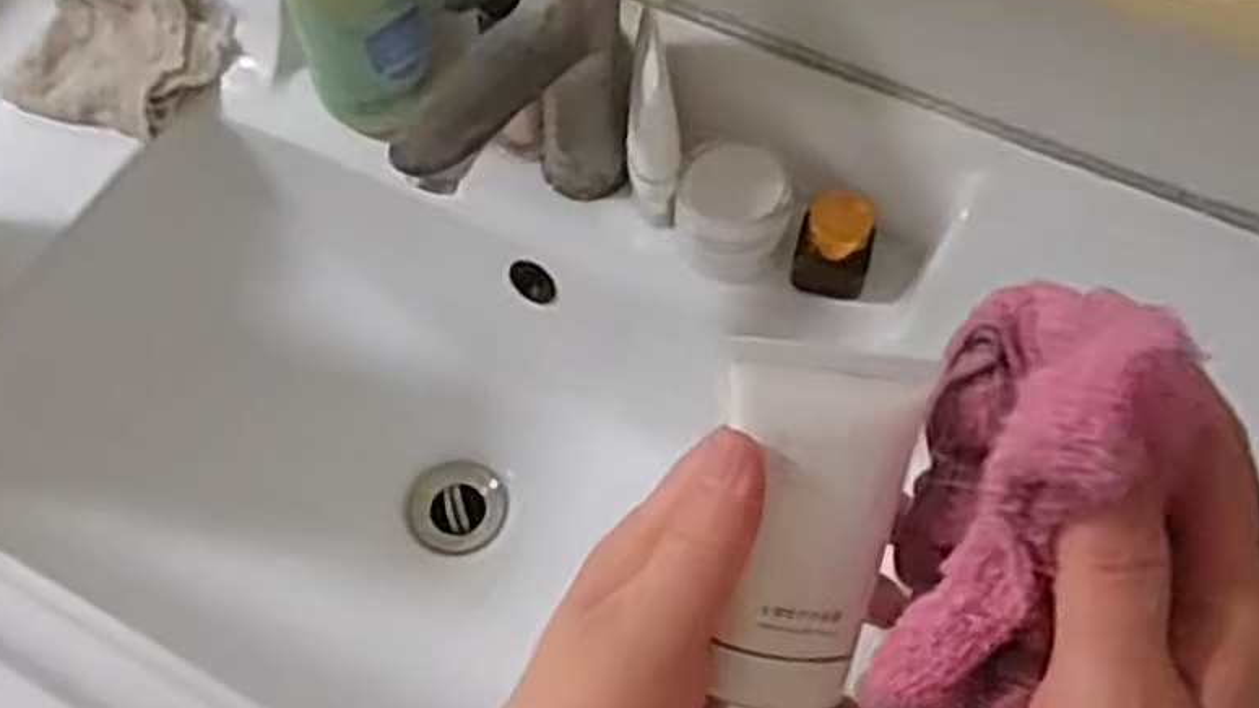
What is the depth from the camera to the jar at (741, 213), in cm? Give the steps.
Opposite edges: (733, 141), (733, 284)
Real size across the line of sight ≈ 7.2 cm
Size in the image = 284 - 141 = 143 px
Focal length ≈ 1230 px
Depth = focal length · real size / size in the image = 1230 · 7.2 / 143 = 61.9 cm
